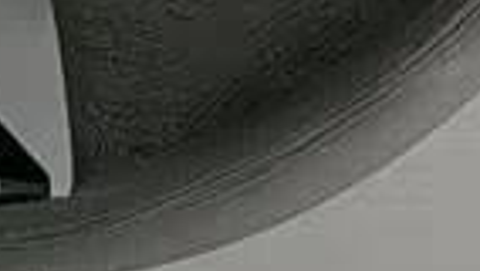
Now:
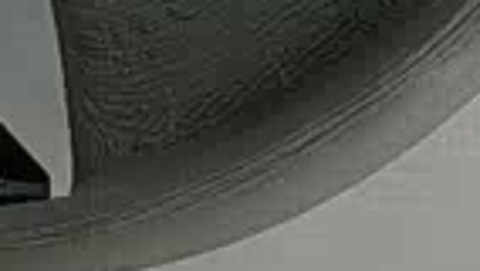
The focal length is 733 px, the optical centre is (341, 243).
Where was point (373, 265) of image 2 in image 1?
out of view
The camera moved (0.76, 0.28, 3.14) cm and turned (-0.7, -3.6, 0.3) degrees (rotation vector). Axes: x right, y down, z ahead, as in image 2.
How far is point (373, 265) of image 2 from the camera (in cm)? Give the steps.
Same point in image 1: out of view, so can't triangulate
Estimated depth ≈ 25.9 cm
